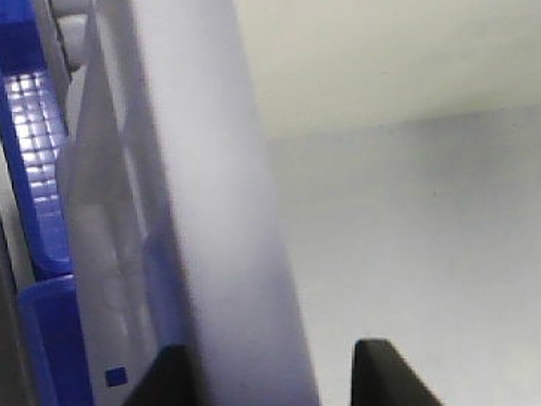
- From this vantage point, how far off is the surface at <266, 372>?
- approximately 10.1 centimeters
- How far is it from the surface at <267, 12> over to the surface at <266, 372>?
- approximately 15.7 centimeters
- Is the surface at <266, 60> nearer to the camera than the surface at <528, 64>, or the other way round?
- the surface at <266, 60>
